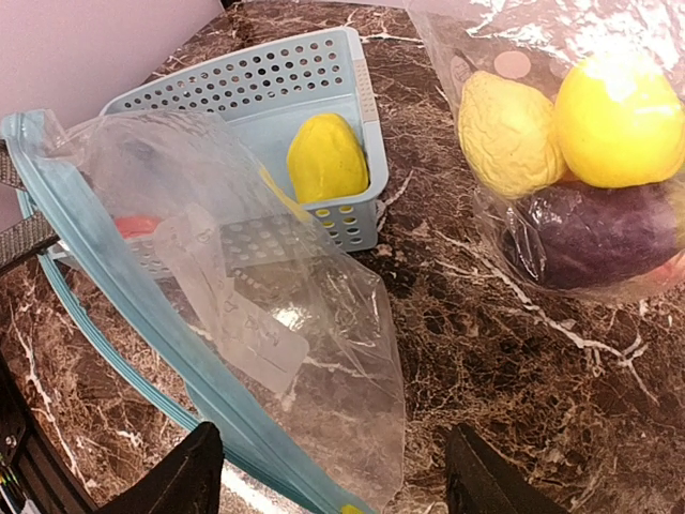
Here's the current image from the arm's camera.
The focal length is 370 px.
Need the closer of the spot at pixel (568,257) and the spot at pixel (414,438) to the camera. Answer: That would be the spot at pixel (568,257).
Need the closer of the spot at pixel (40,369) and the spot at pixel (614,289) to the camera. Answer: That would be the spot at pixel (614,289).
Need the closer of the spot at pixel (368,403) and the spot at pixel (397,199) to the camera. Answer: That would be the spot at pixel (368,403).
